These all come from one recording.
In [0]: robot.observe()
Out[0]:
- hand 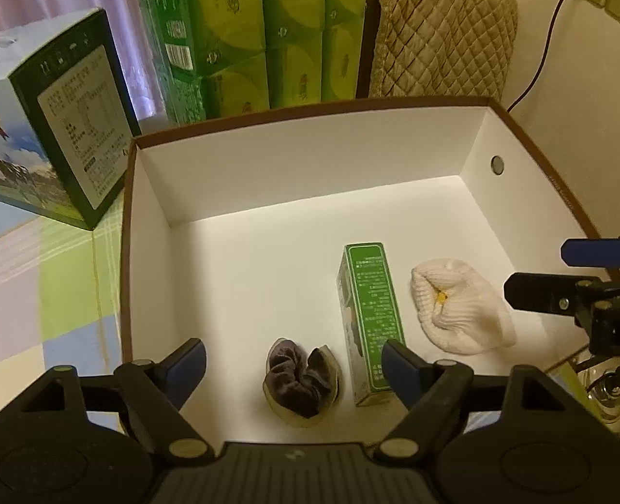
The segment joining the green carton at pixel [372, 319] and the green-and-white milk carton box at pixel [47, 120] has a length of 30.9 cm.
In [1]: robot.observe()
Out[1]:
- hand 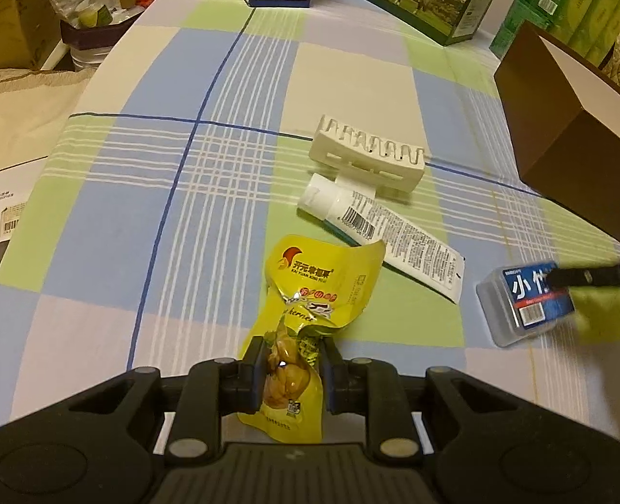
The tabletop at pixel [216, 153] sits 27.6 cm from the camera.
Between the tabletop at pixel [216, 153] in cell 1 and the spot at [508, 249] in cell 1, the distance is 26.9 cm.
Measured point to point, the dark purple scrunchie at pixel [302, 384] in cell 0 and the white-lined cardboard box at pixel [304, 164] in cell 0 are 19.6 cm apart.
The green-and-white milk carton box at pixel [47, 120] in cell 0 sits 23.3 cm from the camera.
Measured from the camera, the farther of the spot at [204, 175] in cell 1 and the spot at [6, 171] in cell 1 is the spot at [6, 171] in cell 1.
